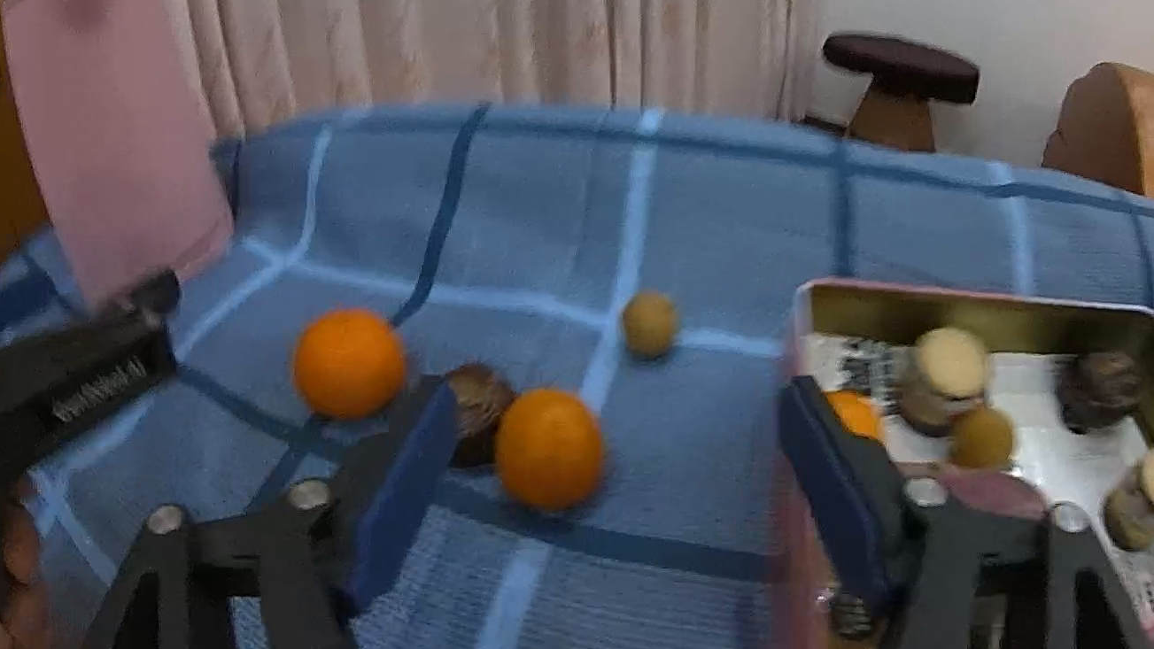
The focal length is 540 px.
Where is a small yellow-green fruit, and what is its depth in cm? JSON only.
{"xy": [650, 324], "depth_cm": 22.1}
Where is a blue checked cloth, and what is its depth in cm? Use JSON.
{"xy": [630, 614], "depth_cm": 13.3}
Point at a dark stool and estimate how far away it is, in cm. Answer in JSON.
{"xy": [898, 81], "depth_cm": 166.2}
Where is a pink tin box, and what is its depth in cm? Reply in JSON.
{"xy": [985, 299], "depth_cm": 18.4}
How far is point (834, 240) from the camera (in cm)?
25.2
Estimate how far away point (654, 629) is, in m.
0.128
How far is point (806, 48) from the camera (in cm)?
221.5
